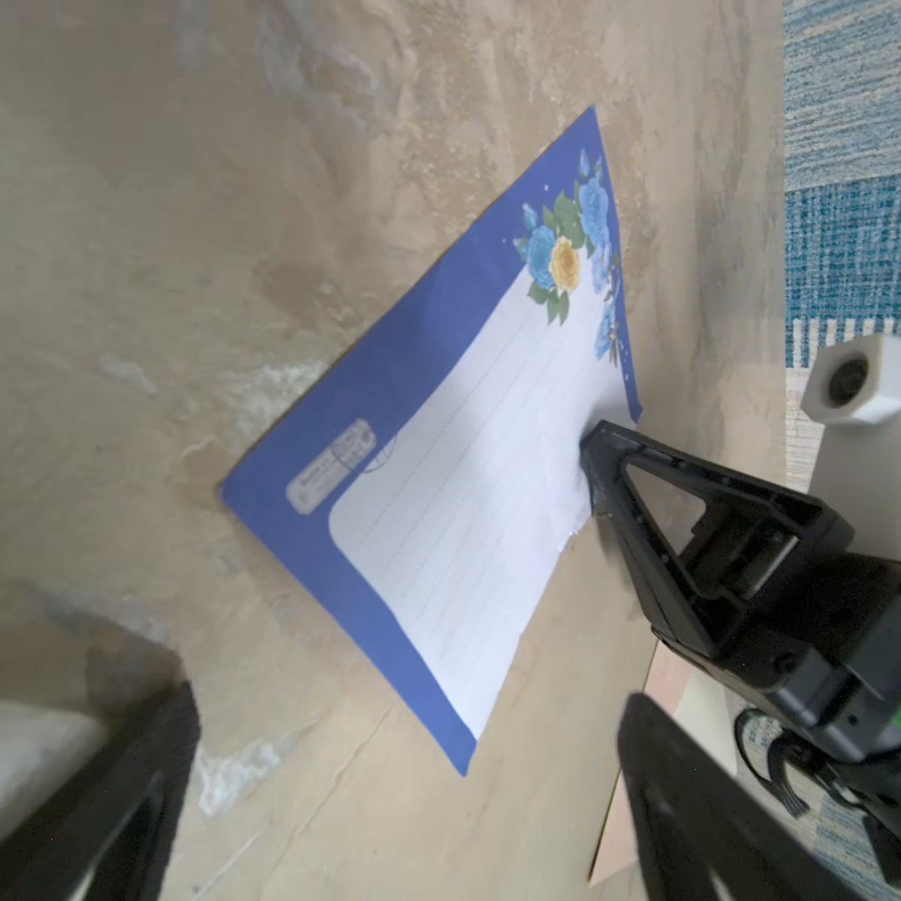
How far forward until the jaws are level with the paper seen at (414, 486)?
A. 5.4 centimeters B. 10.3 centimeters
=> A. 5.4 centimeters
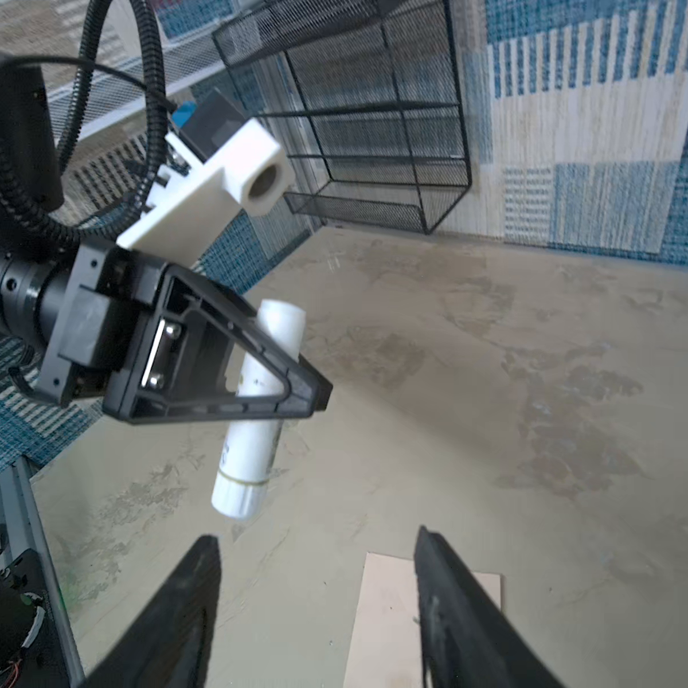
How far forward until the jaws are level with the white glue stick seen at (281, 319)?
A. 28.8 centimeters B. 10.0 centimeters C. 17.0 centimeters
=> B. 10.0 centimeters
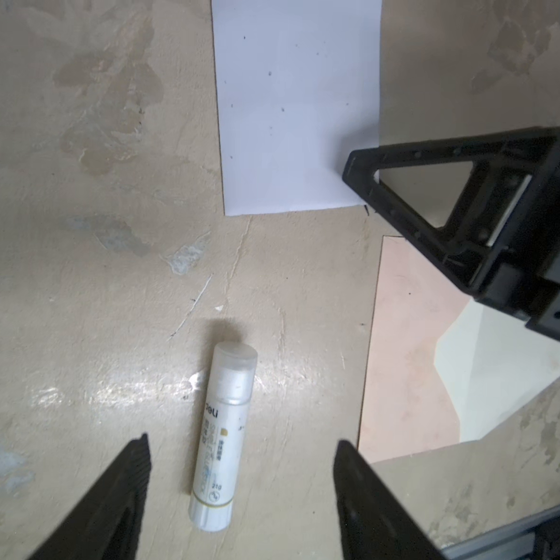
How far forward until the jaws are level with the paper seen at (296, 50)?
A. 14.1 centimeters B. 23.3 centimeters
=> A. 14.1 centimeters
